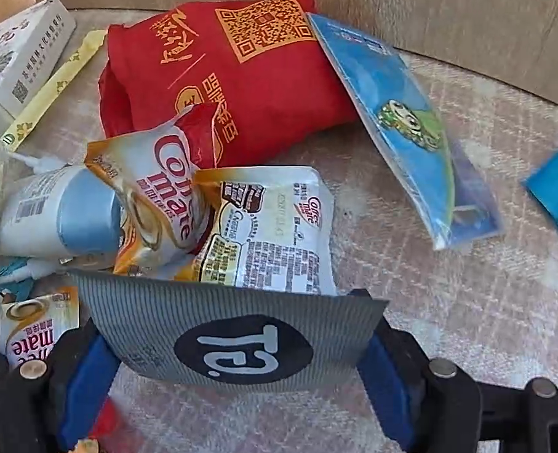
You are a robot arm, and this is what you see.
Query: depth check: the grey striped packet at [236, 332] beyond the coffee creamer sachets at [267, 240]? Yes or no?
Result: no
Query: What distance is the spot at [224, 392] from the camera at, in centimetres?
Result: ~13.2 centimetres
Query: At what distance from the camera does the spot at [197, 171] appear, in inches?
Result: ~5.2 inches
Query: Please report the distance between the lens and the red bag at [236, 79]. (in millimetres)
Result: ~134 millimetres
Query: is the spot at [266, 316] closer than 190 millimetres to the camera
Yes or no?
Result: yes
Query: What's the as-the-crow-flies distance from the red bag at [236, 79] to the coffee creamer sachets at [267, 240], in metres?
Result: ~0.061 metres
